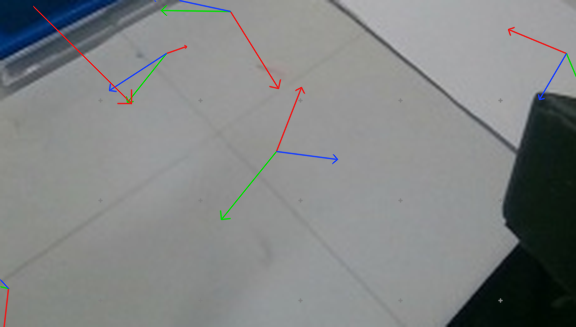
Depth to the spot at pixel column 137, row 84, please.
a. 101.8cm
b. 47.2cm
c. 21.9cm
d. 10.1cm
c
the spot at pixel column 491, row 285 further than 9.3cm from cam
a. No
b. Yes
b
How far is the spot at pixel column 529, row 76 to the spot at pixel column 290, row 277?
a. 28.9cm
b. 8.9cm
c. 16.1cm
c
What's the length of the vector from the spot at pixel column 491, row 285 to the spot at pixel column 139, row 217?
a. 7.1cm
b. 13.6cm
b
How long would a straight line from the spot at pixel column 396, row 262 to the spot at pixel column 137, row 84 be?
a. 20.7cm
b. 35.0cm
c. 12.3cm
c
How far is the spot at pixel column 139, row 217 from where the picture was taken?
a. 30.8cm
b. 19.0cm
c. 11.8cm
b
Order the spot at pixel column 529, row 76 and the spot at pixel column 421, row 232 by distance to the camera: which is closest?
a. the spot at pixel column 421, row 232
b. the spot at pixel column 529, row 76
a
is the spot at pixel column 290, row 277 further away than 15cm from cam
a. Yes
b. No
a
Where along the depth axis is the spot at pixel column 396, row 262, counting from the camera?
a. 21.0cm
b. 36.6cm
a
